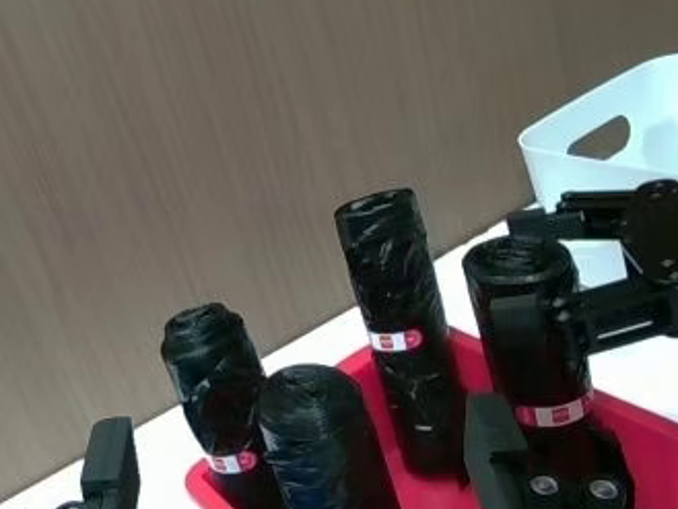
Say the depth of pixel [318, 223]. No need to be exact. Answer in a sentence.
I'd estimate 25 inches.

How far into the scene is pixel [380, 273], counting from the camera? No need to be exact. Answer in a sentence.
Its depth is about 17 inches.

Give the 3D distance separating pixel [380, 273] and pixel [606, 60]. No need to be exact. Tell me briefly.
roughly 17 inches

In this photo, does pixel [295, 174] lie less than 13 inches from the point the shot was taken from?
Nope.

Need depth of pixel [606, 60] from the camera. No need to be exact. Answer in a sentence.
I'd estimate 30 inches.

